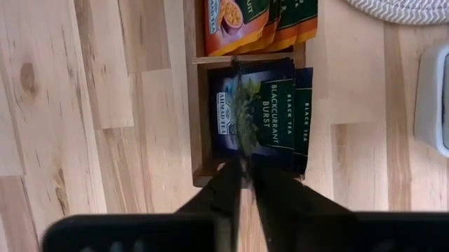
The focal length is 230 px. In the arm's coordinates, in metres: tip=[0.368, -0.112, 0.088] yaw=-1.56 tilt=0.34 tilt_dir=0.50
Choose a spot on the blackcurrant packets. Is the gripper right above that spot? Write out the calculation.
Blackcurrant packets: at (270, 111)
Spot straight below the gripper: (253, 153)
Gap right in the picture ≈ 0.009 m
Gap up in the picture ≈ 0.025 m
Picture right, in the arm's axes = (cos(yaw), sin(yaw)) = (cos(-1.56), sin(-1.56)) = (0.011, -1.000)
Picture up, in the arm's axes = (-sin(yaw), cos(yaw)) = (1.000, 0.011)
Move = gap right · picture right + gap up · picture up = 0.009 · (0.011, -1.000) + 0.025 · (1.000, 0.011) = (0.025, -0.009) m
Goal = tip + move = (0.368, -0.112) + (0.025, -0.009) = (0.393, -0.121) m
Length of the move = √(0.025² + (-0.009)²) = 0.027 m
Lined up (within 0.02 m)? 0.027 ≥ 0.02, so no
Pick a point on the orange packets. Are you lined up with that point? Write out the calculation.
Orange packets: at (241, 20)
Spot straight below the gripper: (253, 153)
Gap right in the picture ≈ -0.007 m
Gap up in the picture ≈ 0.078 m
Picture right, in the arm's axes = (cos(yaw), sin(yaw)) = (cos(-1.56), sin(-1.56)) = (0.011, -1.000)
Picture up, in the arm's axes = (-sin(yaw), cos(yaw)) = (1.000, 0.011)
Move = gap right · picture right + gap up · picture up = -0.007 · (0.011, -1.000) + 0.078 · (1.000, 0.011) = (0.078, 0.008) m
Goal = tip + move = (0.368, -0.112) + (0.078, 0.008) = (0.446, -0.104) m
Length of the move = √(0.078² + 0.008²) = 0.078 m
Lined up (within 0.02 m)? 0.078 ≥ 0.02, so no
